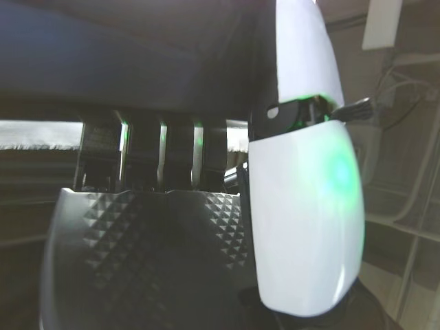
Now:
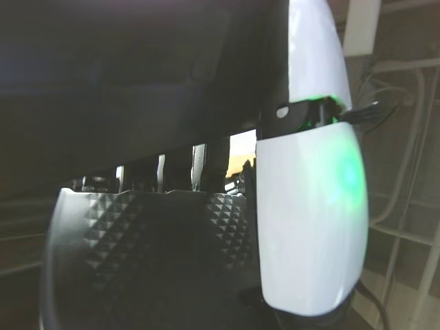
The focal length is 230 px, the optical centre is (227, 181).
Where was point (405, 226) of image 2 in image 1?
[424, 225]
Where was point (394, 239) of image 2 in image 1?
[413, 238]
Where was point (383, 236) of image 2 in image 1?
[402, 235]
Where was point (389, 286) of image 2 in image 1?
[406, 286]
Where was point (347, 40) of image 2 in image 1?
[368, 32]
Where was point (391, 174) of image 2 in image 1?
[411, 171]
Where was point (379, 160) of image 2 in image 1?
[398, 156]
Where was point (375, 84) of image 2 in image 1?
[396, 77]
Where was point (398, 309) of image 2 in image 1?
[415, 310]
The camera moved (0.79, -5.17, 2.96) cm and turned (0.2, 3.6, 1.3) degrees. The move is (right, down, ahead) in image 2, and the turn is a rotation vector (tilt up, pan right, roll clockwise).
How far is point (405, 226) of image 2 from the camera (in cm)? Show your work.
Match in image 1: (424, 225)
Lens distortion: too large to triangulate
Depth ≈ 190.2 cm
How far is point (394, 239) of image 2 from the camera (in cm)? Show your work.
Match in image 1: (413, 238)
Lens distortion: too large to triangulate
Depth ≈ 198.7 cm
